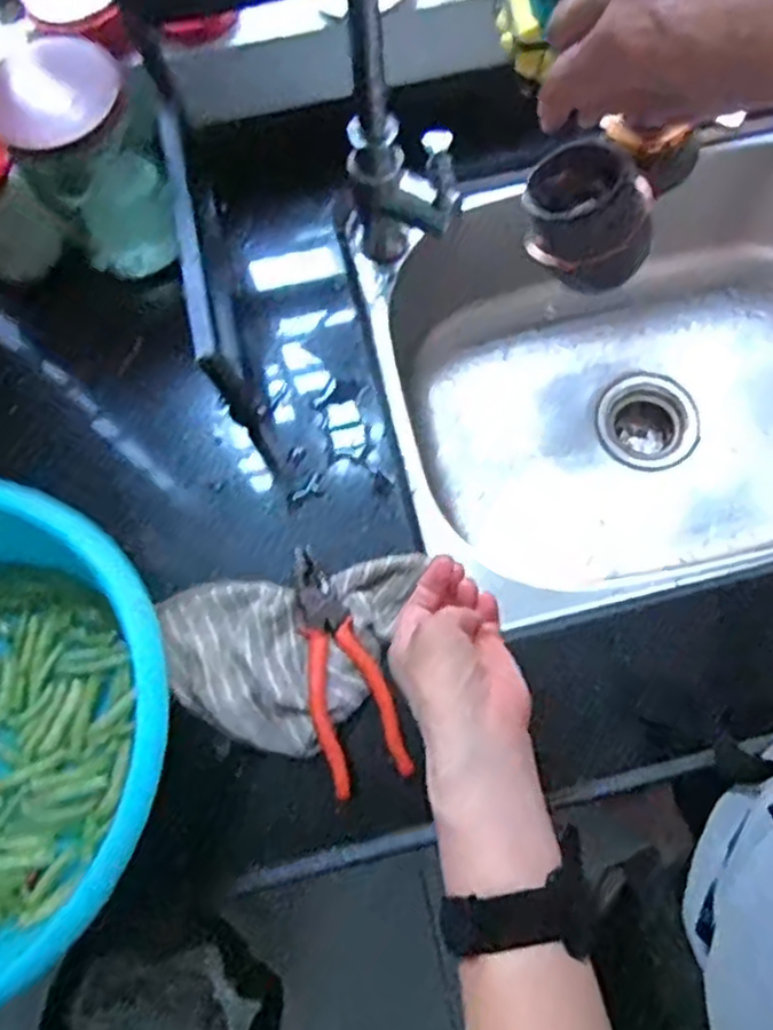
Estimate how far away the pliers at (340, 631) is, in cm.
57.0
